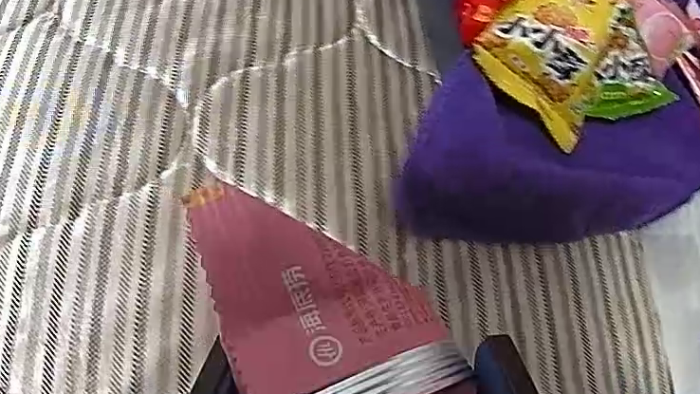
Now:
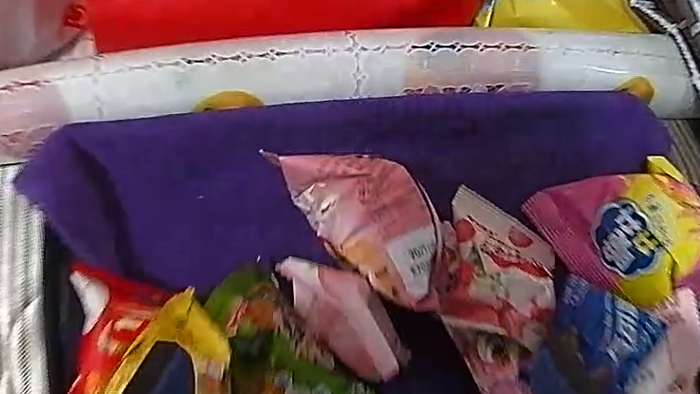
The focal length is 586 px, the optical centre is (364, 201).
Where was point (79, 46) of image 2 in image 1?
out of view
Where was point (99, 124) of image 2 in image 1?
out of view
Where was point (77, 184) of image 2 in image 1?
out of view
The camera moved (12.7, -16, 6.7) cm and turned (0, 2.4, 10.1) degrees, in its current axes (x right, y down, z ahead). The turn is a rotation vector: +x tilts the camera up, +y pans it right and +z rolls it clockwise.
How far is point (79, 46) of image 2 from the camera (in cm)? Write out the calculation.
Same point in image 1: out of view, so can't triangulate
Estimated depth ≈ 31.0 cm
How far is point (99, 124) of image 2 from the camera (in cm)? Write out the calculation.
Same point in image 1: out of view, so can't triangulate
Estimated depth ≈ 24.2 cm
